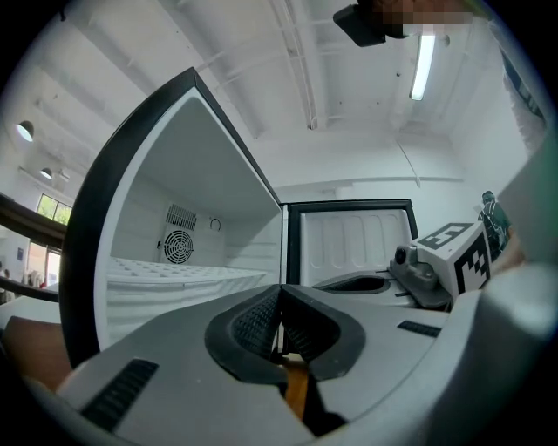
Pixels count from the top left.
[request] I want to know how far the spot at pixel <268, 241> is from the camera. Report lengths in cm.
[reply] 44.9
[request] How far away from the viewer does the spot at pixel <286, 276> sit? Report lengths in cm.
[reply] 40.7
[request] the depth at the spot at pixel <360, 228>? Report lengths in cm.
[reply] 42.3
